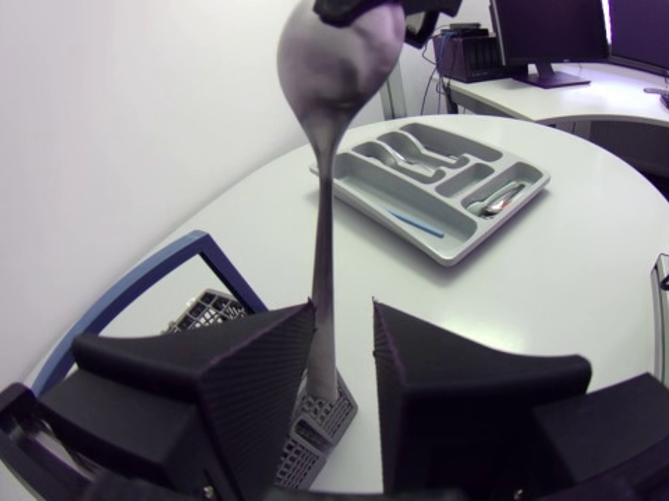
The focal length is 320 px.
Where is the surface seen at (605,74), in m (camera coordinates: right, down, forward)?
(1.452, -0.935, 1.024)

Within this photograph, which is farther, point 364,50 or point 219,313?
point 219,313

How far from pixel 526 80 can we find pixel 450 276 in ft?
3.761

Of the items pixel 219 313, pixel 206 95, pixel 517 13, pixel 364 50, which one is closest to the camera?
pixel 364 50

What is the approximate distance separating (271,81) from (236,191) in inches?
13.44

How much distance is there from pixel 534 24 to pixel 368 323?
1217 millimetres

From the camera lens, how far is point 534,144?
0.588 metres

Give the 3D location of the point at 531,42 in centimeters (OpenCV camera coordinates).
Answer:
(71.9, -76.8, 81.0)

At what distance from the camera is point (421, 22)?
0.146 meters

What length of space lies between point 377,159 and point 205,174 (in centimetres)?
42.3

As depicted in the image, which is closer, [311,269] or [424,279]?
[424,279]

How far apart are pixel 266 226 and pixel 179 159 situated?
30.3 cm

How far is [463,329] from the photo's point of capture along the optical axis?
318mm

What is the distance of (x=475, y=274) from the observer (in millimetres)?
369

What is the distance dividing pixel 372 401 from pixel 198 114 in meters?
0.706

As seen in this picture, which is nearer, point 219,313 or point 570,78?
point 219,313

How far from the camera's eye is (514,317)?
305mm

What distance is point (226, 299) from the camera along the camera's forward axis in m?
0.270

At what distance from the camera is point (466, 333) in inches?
12.33

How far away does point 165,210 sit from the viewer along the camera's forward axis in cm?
66.3

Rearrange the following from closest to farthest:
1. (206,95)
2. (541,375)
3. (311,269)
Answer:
(541,375), (311,269), (206,95)

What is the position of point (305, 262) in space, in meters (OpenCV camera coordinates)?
(-0.043, 0.018, 0.474)

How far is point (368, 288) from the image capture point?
1.320 ft
